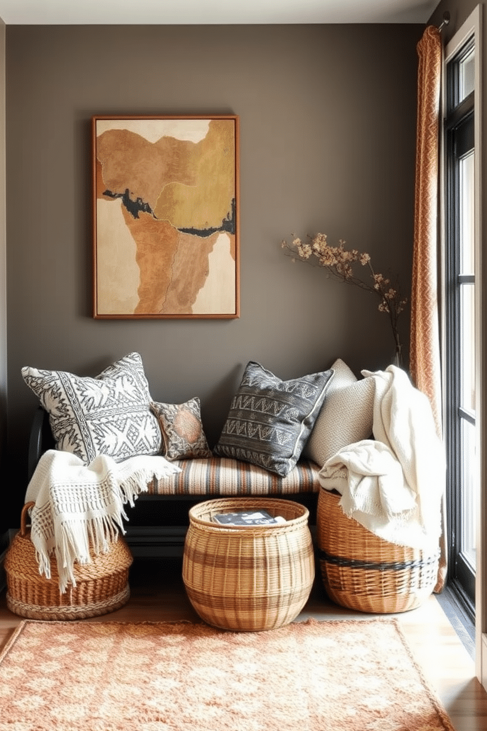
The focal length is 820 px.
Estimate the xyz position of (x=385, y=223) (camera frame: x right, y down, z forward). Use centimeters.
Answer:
(70, -70, 397)

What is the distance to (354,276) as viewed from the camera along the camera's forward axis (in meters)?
3.99

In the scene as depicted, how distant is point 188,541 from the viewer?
324 centimetres

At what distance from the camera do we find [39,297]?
4.01 m

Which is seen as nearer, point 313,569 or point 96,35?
point 313,569

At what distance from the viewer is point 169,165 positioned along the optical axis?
12.9 ft

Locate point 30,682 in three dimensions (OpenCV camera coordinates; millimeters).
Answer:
(-702, 1043, 2750)

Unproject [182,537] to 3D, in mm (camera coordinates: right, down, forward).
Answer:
(-294, 827, 3976)

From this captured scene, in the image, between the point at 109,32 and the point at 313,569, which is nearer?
the point at 313,569

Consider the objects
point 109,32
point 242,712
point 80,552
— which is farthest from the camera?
point 109,32

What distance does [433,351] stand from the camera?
136 inches

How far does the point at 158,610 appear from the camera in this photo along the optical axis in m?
3.41

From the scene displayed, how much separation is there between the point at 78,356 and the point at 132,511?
0.80 metres

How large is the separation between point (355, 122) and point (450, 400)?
1.43 meters

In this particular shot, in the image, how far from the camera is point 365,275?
399cm

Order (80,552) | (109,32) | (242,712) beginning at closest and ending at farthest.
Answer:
(242,712) < (80,552) < (109,32)

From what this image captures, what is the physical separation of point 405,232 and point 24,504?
2.16 m

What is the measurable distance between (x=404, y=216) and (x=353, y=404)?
3.31ft

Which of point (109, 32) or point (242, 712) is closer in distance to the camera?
point (242, 712)

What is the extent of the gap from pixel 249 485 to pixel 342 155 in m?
1.66

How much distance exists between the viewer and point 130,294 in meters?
3.97

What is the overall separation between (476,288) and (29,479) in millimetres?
1990

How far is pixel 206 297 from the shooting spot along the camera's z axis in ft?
13.0
